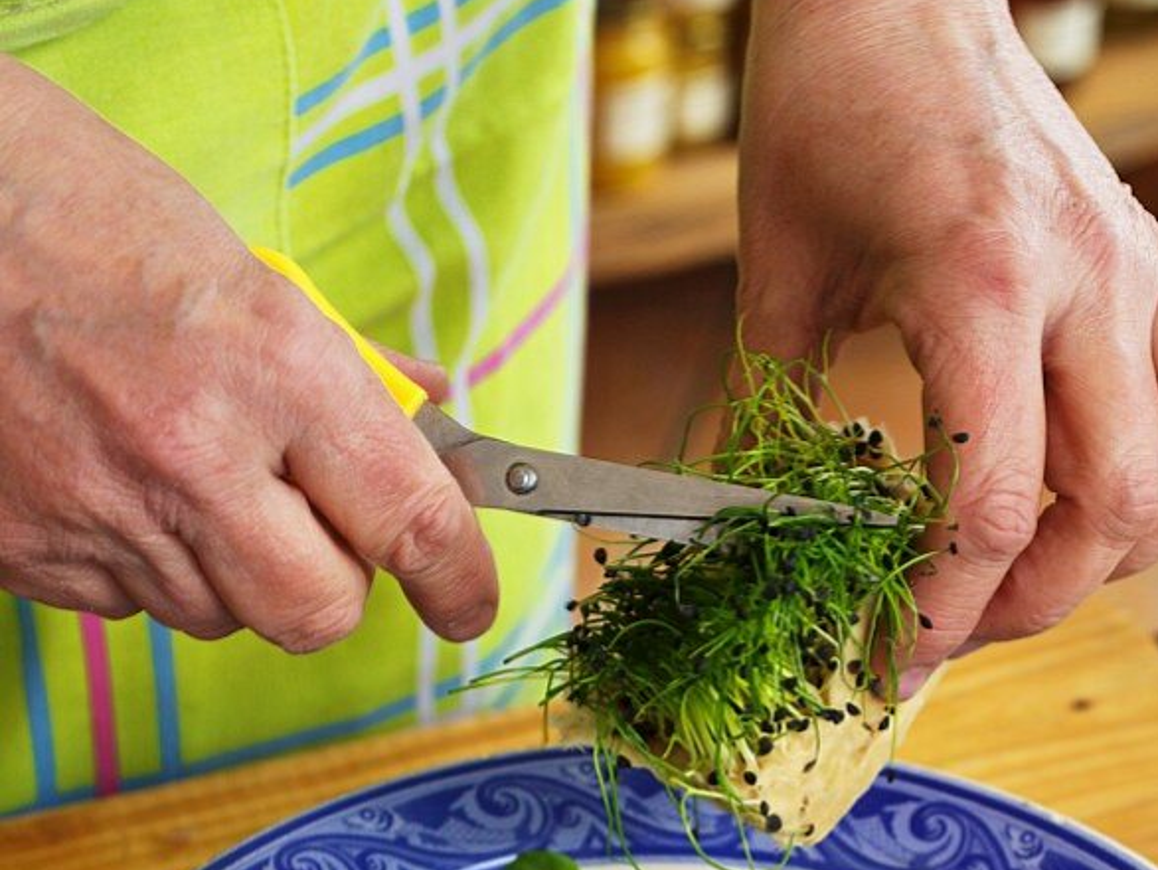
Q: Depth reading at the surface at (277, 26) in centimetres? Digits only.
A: 81.9
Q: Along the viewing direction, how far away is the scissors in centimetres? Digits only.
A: 69.6
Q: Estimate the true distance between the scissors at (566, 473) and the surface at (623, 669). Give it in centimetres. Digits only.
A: 5.9
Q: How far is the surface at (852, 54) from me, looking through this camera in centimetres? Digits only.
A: 76.1
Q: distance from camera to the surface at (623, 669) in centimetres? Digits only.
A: 74.3
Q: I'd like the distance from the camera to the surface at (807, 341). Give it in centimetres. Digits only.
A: 79.4
